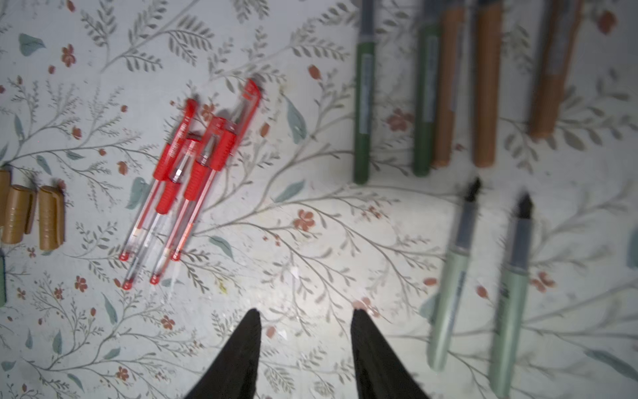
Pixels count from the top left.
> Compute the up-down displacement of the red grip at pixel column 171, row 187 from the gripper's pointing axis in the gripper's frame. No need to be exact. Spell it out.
Up fourteen millimetres.
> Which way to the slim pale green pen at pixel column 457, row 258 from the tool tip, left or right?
Right.
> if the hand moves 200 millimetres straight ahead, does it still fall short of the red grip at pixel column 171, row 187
No.
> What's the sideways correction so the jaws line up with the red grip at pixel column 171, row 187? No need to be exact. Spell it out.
Left one hundred eleven millimetres.
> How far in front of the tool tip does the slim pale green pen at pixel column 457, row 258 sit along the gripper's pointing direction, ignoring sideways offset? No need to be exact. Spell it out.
Forty-five millimetres.
